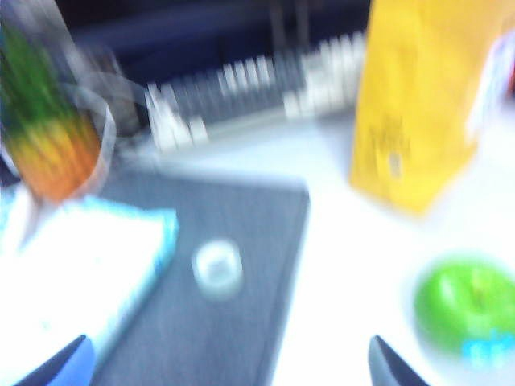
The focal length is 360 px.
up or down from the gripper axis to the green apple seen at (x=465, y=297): Down
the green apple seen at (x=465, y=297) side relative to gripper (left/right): Right
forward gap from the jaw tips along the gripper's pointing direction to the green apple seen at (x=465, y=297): 125 mm
